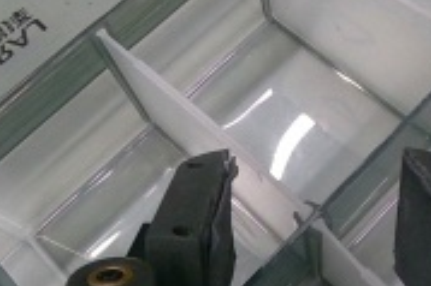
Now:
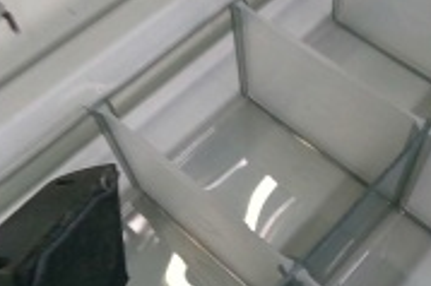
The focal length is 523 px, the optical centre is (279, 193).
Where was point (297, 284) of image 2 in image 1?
[315, 234]
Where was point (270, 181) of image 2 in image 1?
[295, 113]
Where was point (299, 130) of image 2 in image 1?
[328, 55]
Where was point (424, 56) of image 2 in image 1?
out of view
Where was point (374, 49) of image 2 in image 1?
out of view
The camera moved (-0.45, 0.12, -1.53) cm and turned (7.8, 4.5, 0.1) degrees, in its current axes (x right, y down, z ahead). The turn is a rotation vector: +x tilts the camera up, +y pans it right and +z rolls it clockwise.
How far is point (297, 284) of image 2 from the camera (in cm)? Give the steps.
Same point in image 1: (315, 234)
Lens distortion: small
With the camera's turn undone = (315, 234) rotated by (-7.8, -4.5, -0.1) degrees = (274, 307)
Shift in x = 274 - 297 = -23 px
Pixels from centre = 274 - 279 = -5 px
Depth = (focal length * move right - pixels from centre * move ahead) / shift = (523 * (-0.45) - (-5) * (-1.53)) / (-23) = (-235.35 - 7.65) / (-23) = -243 / (-23) = 10.6 cm
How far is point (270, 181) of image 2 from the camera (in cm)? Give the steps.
Same point in image 1: (295, 113)
Lens distortion: small
With the camera's turn undone = (295, 113) rotated by (-7.8, -4.5, -0.1) degrees = (254, 185)
Shift in x = 254 - 270 = -16 px
Pixels from centre = 254 - 279 = -25 px
Depth = (focal length * move right - pixels from centre * move ahead) / shift = (523 * (-0.45) - (-25) * (-1.53)) / (-16) = (-235.35 - 38.25) / (-16) = -273.6 / (-16) = 17.1 cm
